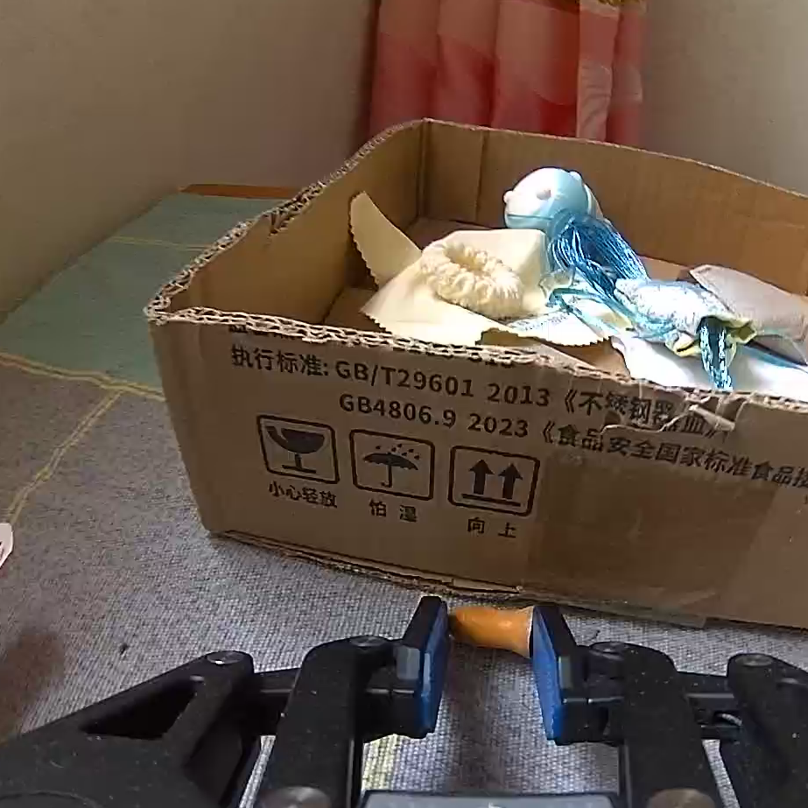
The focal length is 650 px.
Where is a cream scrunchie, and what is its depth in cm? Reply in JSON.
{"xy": [470, 277], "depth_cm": 23.9}
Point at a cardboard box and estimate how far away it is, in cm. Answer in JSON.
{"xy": [529, 474], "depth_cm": 15.0}
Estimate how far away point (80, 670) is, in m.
0.146
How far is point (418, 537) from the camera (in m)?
0.169
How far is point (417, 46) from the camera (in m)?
0.643
